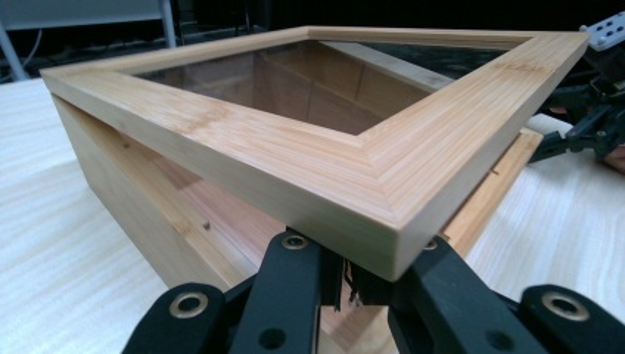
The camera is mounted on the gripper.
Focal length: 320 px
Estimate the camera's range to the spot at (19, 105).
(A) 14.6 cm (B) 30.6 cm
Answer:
(B)
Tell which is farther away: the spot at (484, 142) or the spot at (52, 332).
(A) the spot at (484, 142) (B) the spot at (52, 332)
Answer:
(B)
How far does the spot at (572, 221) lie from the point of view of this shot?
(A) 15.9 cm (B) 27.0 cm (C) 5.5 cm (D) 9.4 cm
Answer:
(B)
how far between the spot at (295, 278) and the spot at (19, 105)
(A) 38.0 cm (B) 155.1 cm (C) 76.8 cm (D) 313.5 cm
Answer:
(A)
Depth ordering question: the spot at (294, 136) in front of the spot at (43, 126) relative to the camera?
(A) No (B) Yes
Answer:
(B)
